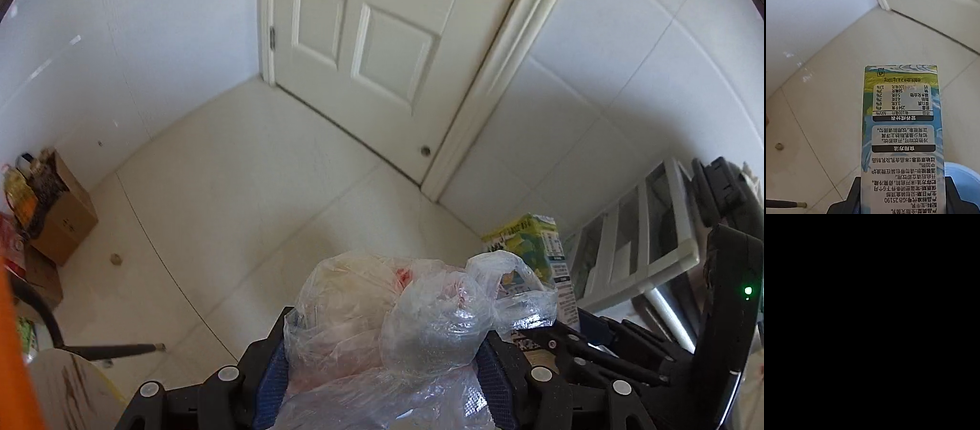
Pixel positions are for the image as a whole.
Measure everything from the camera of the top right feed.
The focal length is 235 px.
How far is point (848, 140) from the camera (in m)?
0.92
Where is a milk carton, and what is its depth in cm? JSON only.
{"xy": [902, 177], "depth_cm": 10.1}
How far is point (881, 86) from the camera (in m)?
0.12
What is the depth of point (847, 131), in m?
0.94
